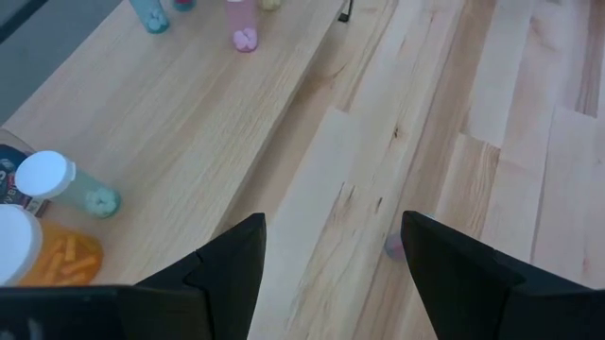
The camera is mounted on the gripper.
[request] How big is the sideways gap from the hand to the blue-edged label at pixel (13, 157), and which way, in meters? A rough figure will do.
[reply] To be in line with the blue-edged label at pixel (13, 157), the fingertips should slide 0.19m left.
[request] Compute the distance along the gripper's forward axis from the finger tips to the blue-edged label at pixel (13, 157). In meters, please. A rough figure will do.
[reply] Moving straight along its axis, the tool tip reaches the level of the blue-edged label at pixel (13, 157) after 0.09m.
